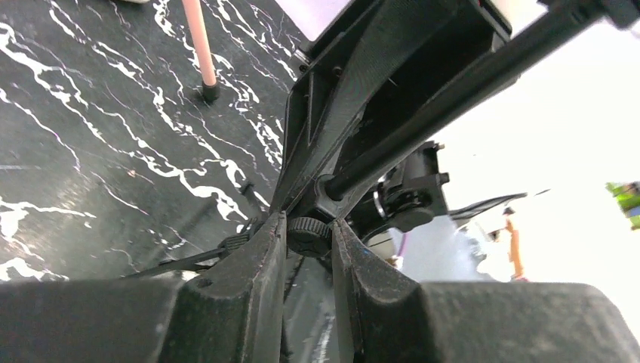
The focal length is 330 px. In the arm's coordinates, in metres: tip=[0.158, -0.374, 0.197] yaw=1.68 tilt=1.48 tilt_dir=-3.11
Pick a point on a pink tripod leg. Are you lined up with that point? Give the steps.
Pink tripod leg: pixel (203, 45)
Where the gripper would land, going straight down: (159, 296)
Gap right in the image ≈ -0.043 m (as if seen from straight overhead; perspective puts the point's pixel right of the landing spot)
Gap up in the image ≈ 0.202 m
Image right, in the arm's axes = (cos(yaw), sin(yaw)) = (cos(1.68), sin(1.68)) = (-0.109, 0.994)
Image up, in the arm's axes = (-sin(yaw), cos(yaw)) = (-0.994, -0.109)
Move = gap right × image right + gap up × image up = -0.043 × (-0.109, 0.994) + 0.202 × (-0.994, -0.109) = (-0.196, -0.065) m
Goal = tip + move = (0.158, -0.374) + (-0.196, -0.065) = (-0.038, -0.439) m
Distance to move = √((-0.196)² + (-0.065)²) = 0.206 m
Lined up (within 0.02 m)? 0.206 ≥ 0.02, so no
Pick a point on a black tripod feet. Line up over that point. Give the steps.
Black tripod feet: pixel (210, 90)
Where the gripper would land, going straight down: (159, 296)
Gap right in the image ≈ -0.010 m (as if seen from straight overhead; perspective puts the point's pixel right of the landing spot)
Gap up in the image ≈ 0.212 m
Image right, in the arm's axes = (cos(yaw), sin(yaw)) = (cos(1.68), sin(1.68)) = (-0.109, 0.994)
Image up, in the arm's axes = (-sin(yaw), cos(yaw)) = (-0.994, -0.109)
Move = gap right × image right + gap up × image up = -0.010 × (-0.109, 0.994) + 0.212 × (-0.994, -0.109) = (-0.210, -0.033) m
Goal = tip + move = (0.158, -0.374) + (-0.210, -0.033) = (-0.052, -0.407) m
Distance to move = √((-0.210)² + (-0.033)²) = 0.213 m
Lined up to begin with (within 0.02 m)? 0.213 ≥ 0.02, so no
